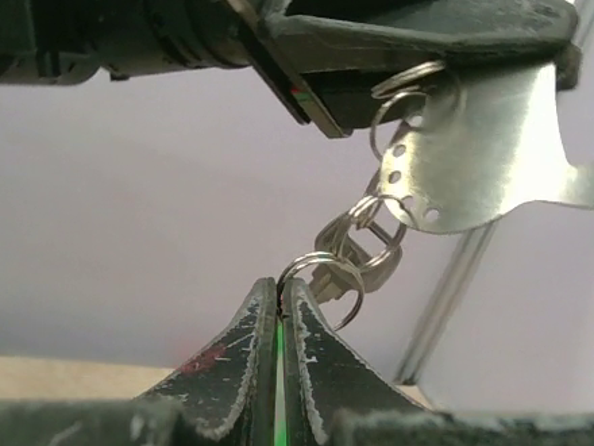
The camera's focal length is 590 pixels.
- the spot at pixel (x=506, y=333) z-depth: 87.8 cm
- the spot at pixel (x=490, y=130) z-depth: 14.6 cm
- the spot at pixel (x=251, y=111) z-depth: 72.8 cm
